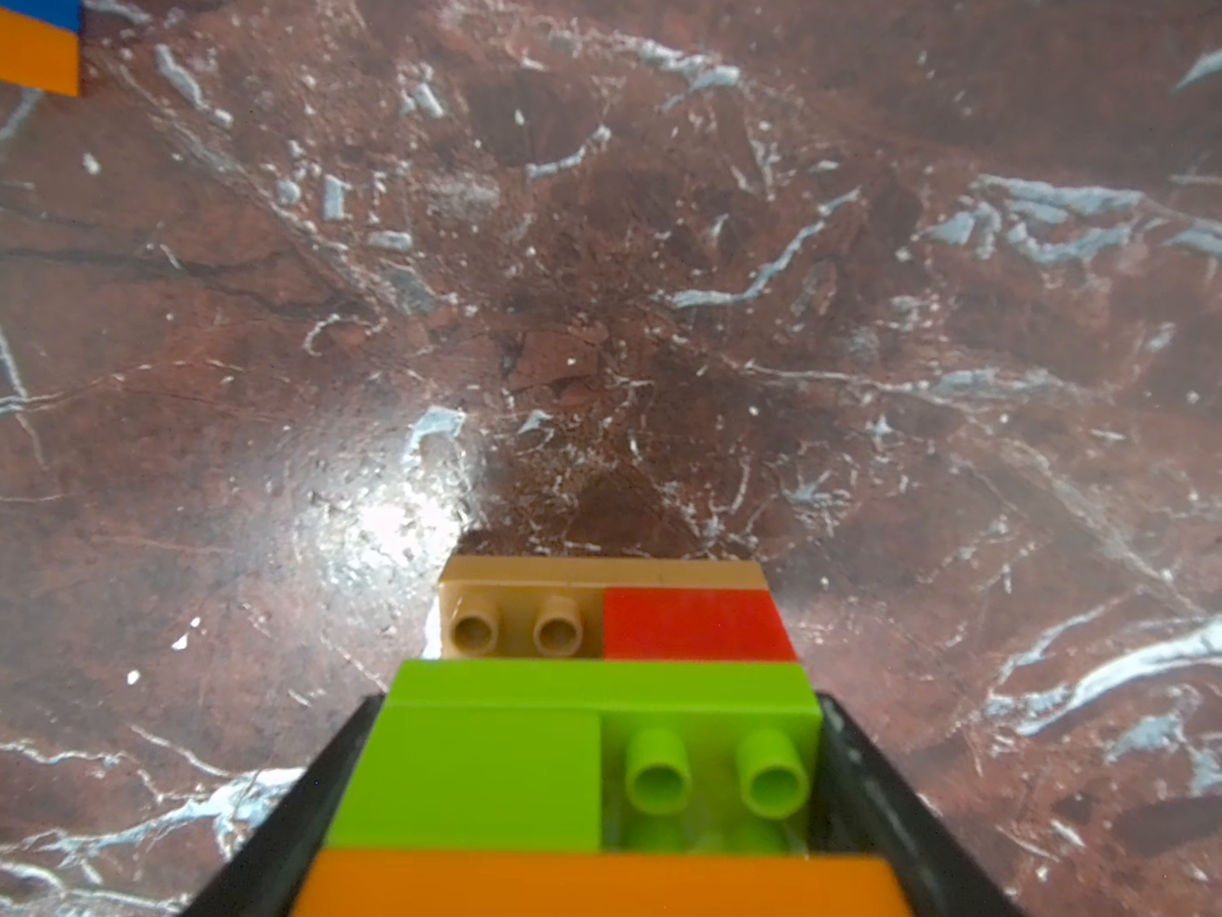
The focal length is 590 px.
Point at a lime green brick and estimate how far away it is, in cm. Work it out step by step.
Location: (465, 776)
Edges: (352, 775), (600, 781)
Apparent size = sqrt((600 - 352)^2 + (781 - 775)^2) = 248 px
Physical size ≈ 3.2 cm
Depth = focal length * physical size / apparent size = 590 * 3.2 / 248 = 7.6 cm
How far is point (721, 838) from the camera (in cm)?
8.8
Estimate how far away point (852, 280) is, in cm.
10.7
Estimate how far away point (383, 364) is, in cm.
11.4
